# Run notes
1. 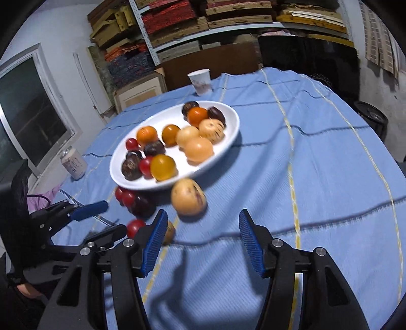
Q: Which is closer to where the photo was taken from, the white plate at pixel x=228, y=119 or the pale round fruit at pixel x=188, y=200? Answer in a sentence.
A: The pale round fruit is closer.
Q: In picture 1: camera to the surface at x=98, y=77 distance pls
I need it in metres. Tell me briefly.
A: About 1.14 m from the camera.
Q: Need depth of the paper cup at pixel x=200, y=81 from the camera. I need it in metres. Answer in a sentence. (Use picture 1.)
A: It's roughly 0.44 m from the lens.
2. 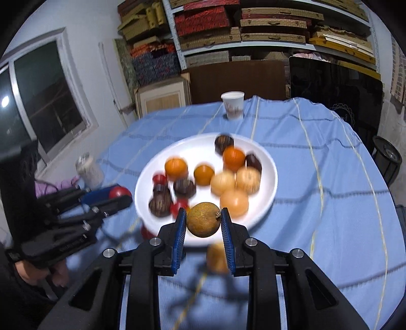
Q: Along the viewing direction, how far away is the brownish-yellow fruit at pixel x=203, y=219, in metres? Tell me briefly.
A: Maybe 0.11 m.
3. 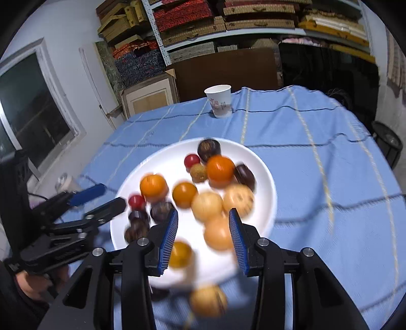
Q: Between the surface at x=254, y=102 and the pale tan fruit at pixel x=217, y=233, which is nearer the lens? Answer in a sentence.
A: The pale tan fruit at pixel x=217, y=233 is in front.
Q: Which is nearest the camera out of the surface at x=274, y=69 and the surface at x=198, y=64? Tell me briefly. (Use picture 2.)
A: Should be the surface at x=274, y=69.
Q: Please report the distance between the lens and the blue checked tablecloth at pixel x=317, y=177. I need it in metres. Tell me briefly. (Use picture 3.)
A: 0.21 m.
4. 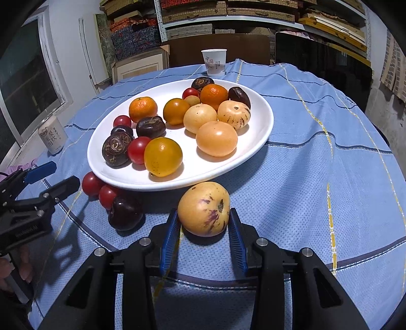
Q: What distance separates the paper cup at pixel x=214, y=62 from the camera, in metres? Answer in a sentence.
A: The depth is 0.36 m.
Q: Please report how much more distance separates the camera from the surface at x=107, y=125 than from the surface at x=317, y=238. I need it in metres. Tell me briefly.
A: Close to 0.11 m.
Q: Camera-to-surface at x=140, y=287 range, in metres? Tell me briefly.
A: About 0.05 m.
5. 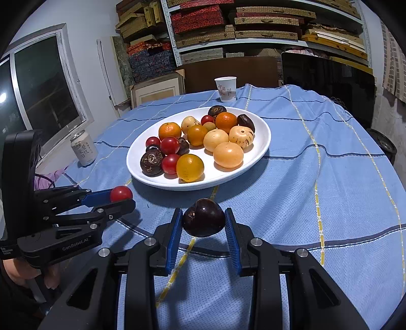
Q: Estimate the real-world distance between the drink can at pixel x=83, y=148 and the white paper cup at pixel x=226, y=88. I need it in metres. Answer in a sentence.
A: That's roughly 0.46 m.
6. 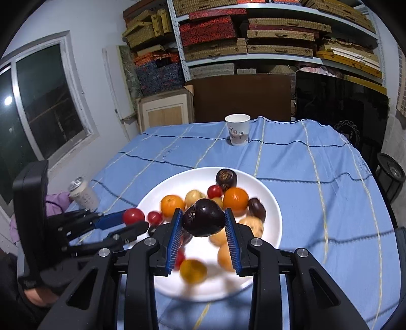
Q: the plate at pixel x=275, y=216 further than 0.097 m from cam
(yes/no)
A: Yes
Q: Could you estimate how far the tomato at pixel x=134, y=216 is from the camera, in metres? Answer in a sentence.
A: That's 0.17 m.
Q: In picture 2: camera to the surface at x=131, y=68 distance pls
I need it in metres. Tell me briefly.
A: About 1.32 m from the camera.
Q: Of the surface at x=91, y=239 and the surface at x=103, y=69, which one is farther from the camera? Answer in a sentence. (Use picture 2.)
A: The surface at x=103, y=69 lies farther out.
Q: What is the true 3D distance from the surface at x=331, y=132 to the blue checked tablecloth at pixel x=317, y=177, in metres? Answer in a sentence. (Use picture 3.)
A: The distance is about 0.16 m.
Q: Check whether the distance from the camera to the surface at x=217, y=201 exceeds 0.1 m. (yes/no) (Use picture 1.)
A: Yes
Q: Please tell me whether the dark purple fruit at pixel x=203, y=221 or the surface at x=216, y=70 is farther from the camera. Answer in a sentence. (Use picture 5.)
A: The surface at x=216, y=70 is further away.
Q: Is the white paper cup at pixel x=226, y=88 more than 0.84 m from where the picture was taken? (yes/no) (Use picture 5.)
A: No
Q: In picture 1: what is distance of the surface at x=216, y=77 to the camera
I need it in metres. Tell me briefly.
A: Approximately 1.15 m.
